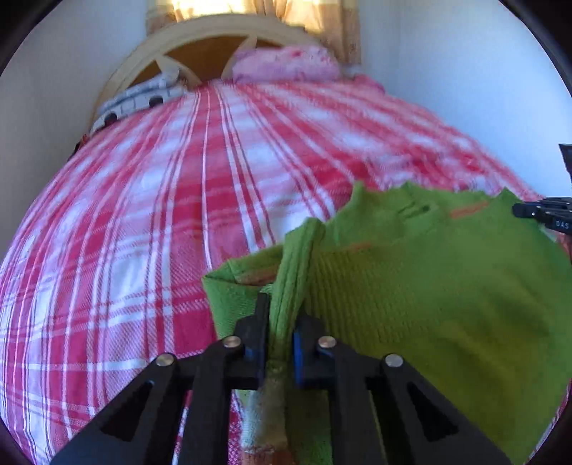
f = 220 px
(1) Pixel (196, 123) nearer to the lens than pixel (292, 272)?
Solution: no
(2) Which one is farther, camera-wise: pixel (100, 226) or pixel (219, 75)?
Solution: Pixel (219, 75) is further away.
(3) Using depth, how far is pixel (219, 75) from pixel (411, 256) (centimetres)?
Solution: Looks like 148.6 cm.
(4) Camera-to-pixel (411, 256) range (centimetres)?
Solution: I'd estimate 14.8 cm.
